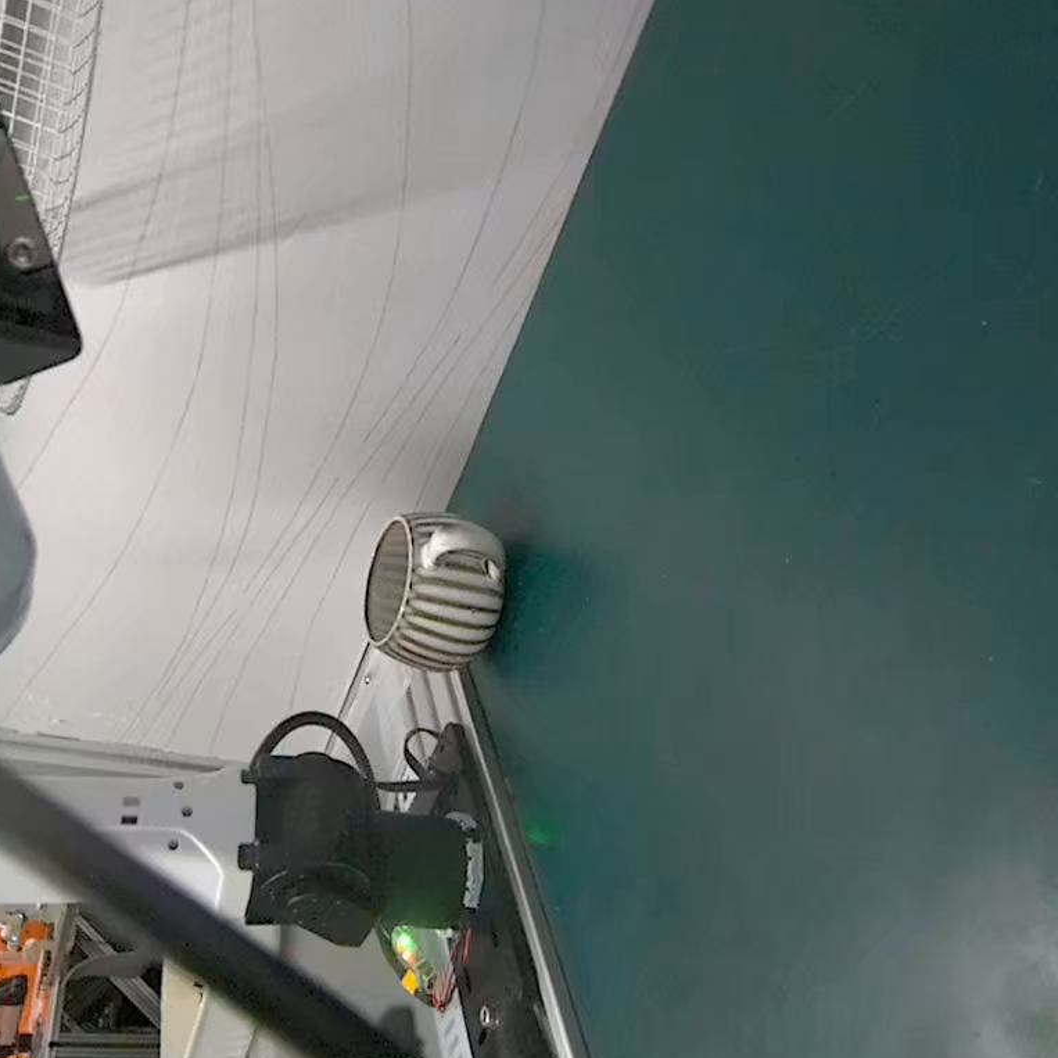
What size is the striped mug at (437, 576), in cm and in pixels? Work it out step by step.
Actual span ≈ 9.9 cm
Edge pixels: (424, 669), (446, 515)
Span in the image = √((446 − 424)² + (669 − 515)²) = 156 px
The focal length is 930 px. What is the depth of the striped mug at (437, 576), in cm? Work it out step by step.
Distance = focal length × actual span ÷ span in the image = 930 × 9.9 ÷ 156 = 59.0 cm
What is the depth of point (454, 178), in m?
0.69
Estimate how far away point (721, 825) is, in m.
0.39
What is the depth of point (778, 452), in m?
0.41
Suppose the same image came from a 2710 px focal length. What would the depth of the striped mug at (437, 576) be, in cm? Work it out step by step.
Distance = focal length × actual span ÷ span in the image = 2710 × 9.9 ÷ 156 = 172.0 cm
